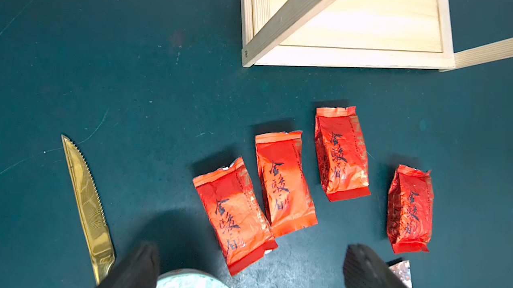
Question: Looking down from my wrist, is the packet at (225, 187) off to my left? Answer yes or no.
Answer: Yes

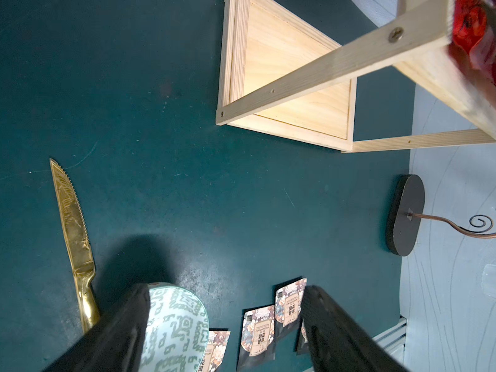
Question: Looking down from my wrist, is the packet at (258, 344) off to my left? Answer yes or no.
Answer: No

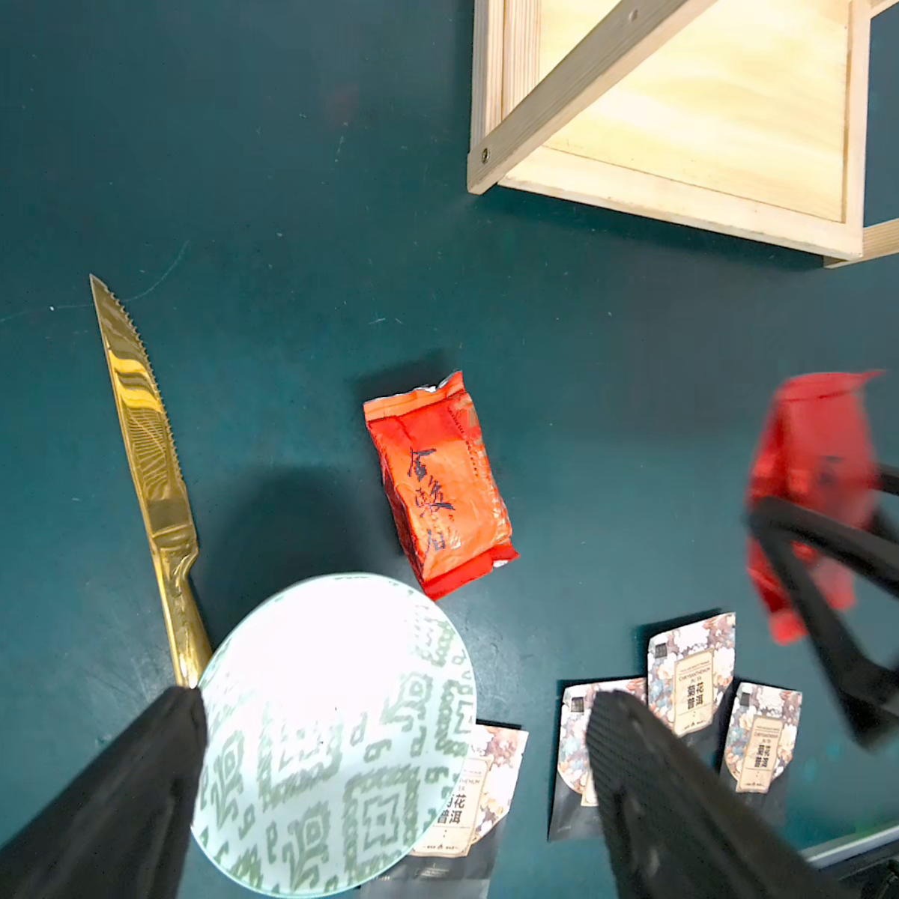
Question: Looking down from my wrist, is the gold serrated knife at (154, 466) off to my left? Answer yes or no.
Answer: Yes

